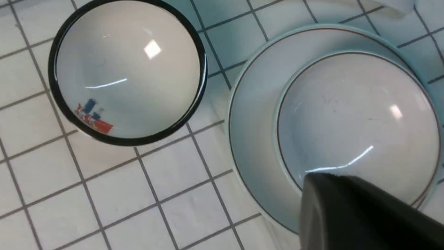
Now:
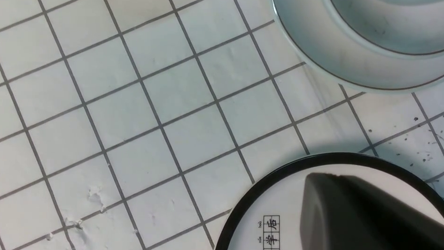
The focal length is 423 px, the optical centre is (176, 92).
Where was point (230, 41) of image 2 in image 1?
[192, 188]
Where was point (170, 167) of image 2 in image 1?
out of view
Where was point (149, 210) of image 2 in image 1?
out of view
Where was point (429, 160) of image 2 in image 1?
out of view
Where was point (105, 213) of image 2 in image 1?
out of view
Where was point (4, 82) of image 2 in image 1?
out of view
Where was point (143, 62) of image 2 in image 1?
[105, 211]
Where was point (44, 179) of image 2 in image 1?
out of view
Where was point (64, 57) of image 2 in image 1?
[24, 206]
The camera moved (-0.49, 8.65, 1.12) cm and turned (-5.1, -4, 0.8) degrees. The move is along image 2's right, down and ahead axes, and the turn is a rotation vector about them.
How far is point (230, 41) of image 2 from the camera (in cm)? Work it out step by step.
Match in image 1: (192, 188)
Lens distortion: small
Corrected for the turn = (192, 188) rotated by (5.1, 4, -0.8) degrees = (222, 149)
Disparity in y = 149 − 41 = 108 px
Pixels from centre = 149 − 92 = 57 px
Depth = (focal length × move down − pixels from centre × move ahead) ÷ disparity = (423 × 8.65 − 57 × 1.12) ÷ 108 = (3658.95 − 63.84) ÷ 108 = 3595.11 ÷ 108 = 33.3 cm
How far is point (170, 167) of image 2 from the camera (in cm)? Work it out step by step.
Match in image 1: out of view, so can't triangulate
Depth by eye ≈ 32.1 cm
